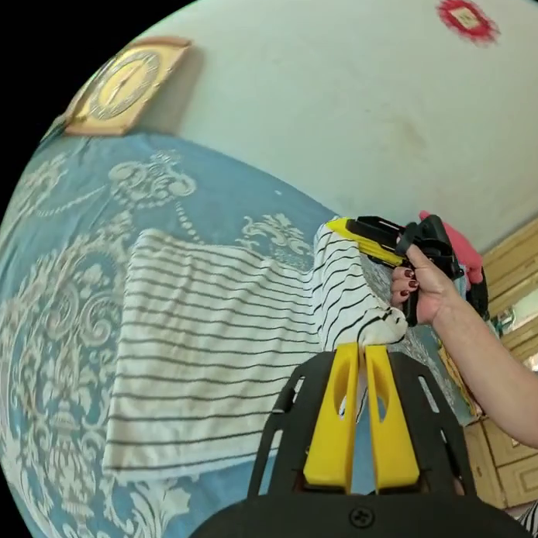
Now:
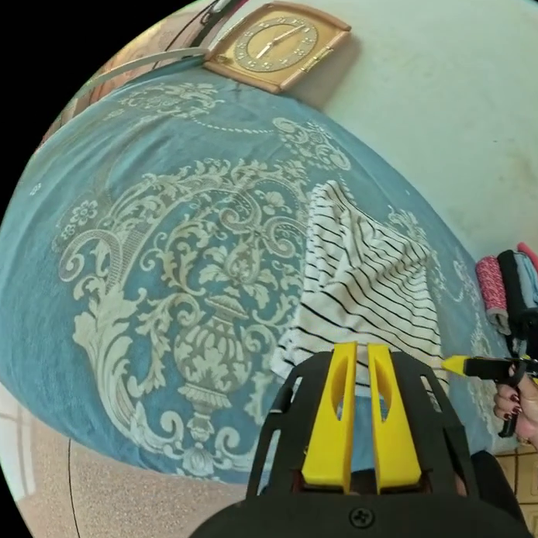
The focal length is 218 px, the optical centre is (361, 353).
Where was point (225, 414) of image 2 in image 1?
[93, 521]
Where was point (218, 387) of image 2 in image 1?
[80, 499]
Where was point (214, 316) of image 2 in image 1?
[58, 435]
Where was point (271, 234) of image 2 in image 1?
[87, 322]
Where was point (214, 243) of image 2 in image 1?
[45, 359]
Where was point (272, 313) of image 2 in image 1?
[97, 414]
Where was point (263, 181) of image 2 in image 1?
[83, 258]
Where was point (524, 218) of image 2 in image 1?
[419, 184]
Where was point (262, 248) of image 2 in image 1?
[80, 344]
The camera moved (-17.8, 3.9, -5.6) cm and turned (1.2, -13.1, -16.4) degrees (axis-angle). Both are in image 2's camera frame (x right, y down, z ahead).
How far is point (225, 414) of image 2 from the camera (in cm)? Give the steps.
Match in image 1: (93, 521)
Lens distortion: too large to triangulate
Depth by eye ≈ 18.4 cm
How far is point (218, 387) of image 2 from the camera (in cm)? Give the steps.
Match in image 1: (80, 499)
Lens distortion: too large to triangulate
Depth by eye ≈ 18.8 cm
